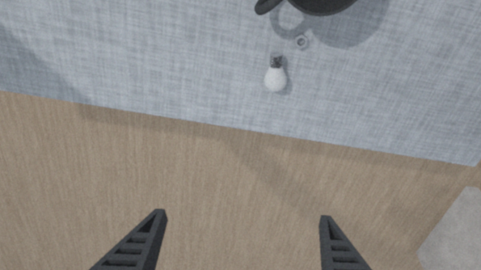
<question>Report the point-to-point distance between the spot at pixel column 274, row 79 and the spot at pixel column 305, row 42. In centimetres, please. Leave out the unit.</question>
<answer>6</answer>
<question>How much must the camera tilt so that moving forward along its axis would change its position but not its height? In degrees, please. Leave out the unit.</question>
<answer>56</answer>
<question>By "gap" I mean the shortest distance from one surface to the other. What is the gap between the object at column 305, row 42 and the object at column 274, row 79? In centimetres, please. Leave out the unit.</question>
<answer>2</answer>
